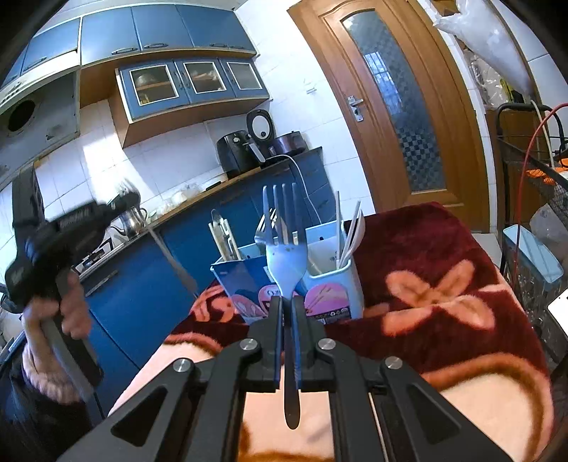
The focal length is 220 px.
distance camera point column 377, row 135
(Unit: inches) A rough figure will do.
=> Around 46 in.
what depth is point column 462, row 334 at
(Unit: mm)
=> It's roughly 154 mm from the lens.
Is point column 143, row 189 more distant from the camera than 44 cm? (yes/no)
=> yes
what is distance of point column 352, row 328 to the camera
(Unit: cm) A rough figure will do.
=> Roughly 24 cm.
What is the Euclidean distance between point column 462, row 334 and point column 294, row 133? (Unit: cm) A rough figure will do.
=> My estimate is 148 cm.
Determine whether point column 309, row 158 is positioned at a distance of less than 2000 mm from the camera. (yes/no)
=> yes
